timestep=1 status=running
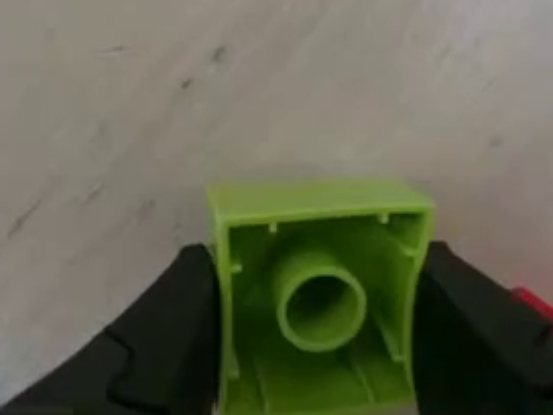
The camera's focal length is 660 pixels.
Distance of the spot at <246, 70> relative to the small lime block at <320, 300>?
3.8 cm

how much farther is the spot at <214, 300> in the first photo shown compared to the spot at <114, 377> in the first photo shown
2.3 cm

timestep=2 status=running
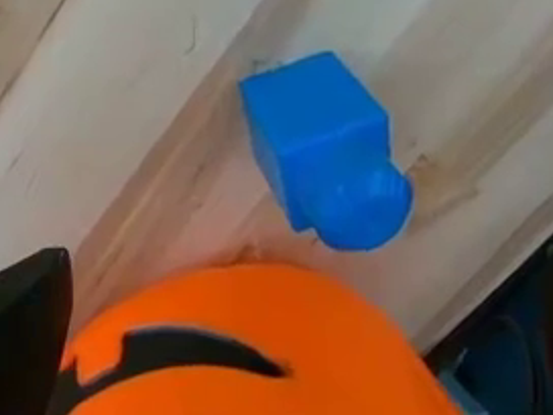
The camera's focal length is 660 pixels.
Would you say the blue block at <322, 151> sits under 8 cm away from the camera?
no

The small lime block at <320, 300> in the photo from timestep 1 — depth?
10.1 cm

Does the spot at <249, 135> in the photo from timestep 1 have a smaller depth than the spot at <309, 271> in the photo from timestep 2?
yes

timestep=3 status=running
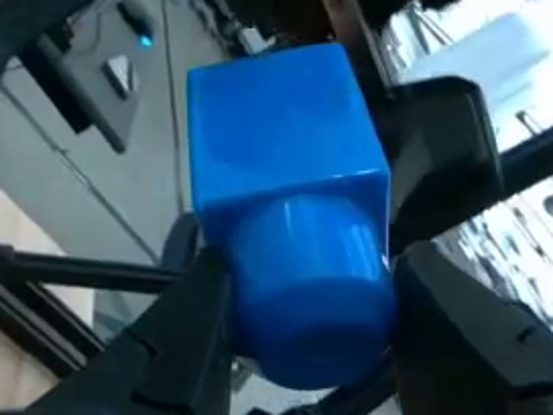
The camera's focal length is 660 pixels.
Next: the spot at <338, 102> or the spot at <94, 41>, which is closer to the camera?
the spot at <338, 102>

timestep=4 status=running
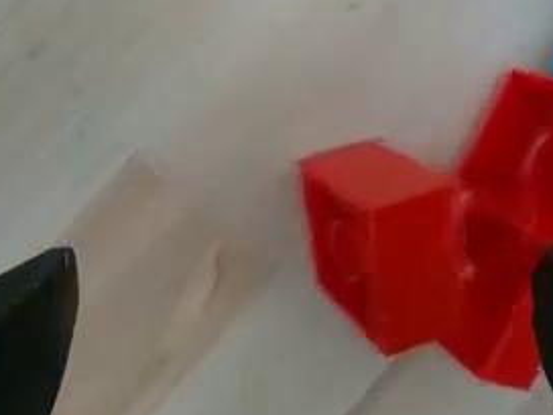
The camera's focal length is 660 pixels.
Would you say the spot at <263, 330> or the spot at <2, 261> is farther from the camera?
the spot at <263, 330>

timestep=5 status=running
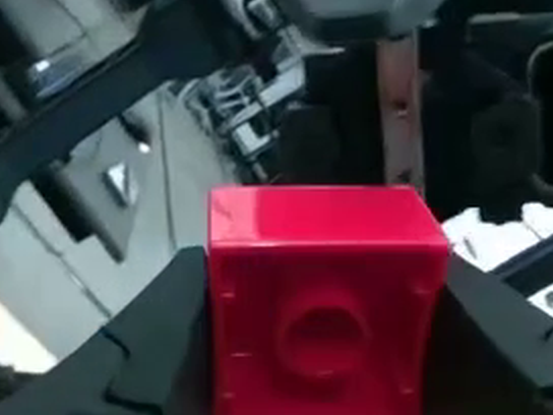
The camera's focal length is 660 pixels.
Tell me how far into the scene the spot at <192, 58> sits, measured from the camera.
51.6 cm

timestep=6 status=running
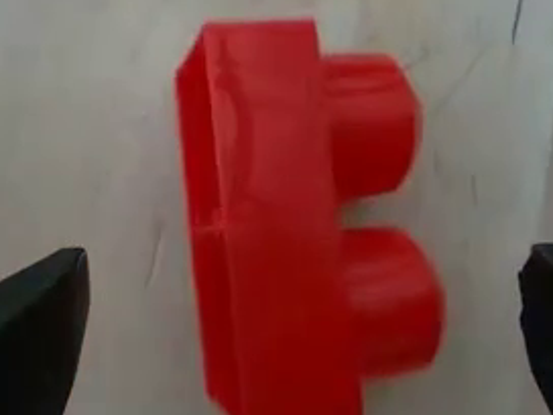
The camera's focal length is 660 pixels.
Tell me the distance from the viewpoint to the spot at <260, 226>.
9.7 cm

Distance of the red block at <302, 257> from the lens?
9.9 cm

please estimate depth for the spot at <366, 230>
11.4 cm

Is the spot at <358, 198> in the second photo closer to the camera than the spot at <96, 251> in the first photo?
no

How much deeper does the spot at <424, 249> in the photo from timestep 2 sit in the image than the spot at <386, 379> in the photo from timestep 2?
8.2 cm

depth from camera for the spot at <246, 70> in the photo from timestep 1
10.7 cm

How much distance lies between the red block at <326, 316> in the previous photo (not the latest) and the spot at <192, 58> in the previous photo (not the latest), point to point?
45.2 cm

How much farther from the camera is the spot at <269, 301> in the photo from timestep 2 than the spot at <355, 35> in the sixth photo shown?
7.5 cm

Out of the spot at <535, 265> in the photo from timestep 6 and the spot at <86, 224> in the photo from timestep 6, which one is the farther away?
the spot at <86, 224> in the photo from timestep 6

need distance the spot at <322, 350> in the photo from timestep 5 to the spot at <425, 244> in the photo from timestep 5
2.0 cm

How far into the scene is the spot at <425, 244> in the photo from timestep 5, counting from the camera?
8.8 cm

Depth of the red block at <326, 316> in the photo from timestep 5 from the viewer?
9.2 cm

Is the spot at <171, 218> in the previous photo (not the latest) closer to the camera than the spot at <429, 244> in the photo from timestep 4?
no

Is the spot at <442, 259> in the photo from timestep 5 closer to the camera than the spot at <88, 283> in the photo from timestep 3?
yes

